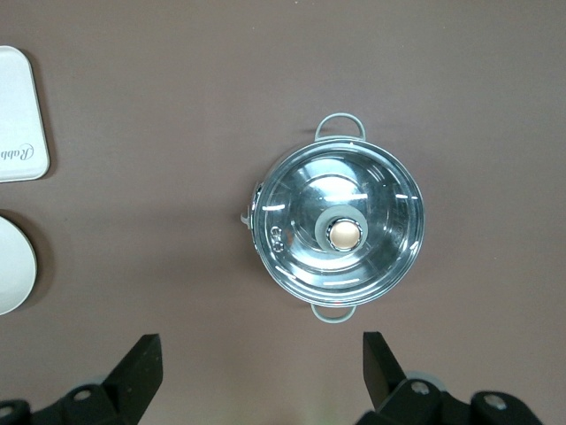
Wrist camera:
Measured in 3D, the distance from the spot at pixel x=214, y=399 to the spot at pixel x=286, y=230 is 387 mm.
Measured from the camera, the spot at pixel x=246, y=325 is 645 mm away.
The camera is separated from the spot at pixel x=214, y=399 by 671 mm.
